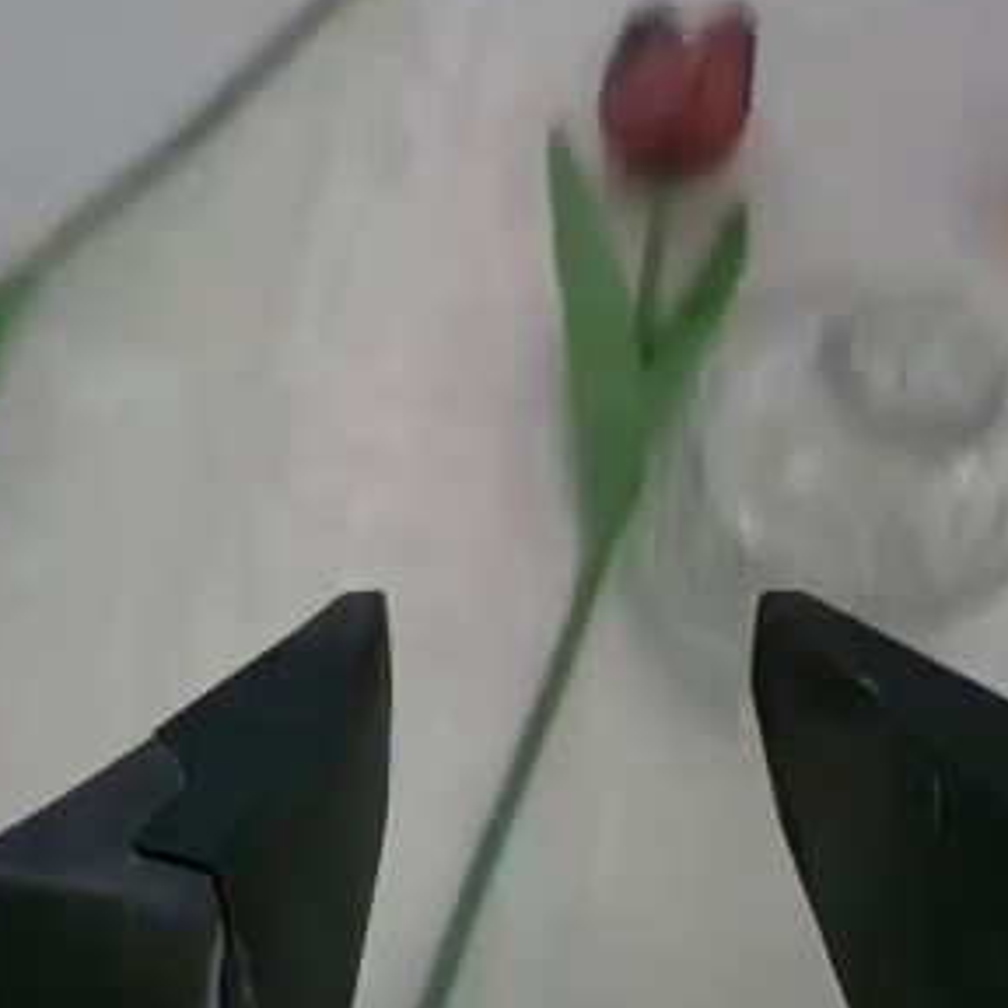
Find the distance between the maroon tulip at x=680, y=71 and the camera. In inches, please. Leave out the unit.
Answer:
11.3
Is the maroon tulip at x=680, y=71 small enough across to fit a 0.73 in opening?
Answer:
Nope
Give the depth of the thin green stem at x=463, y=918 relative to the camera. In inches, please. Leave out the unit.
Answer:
9.1
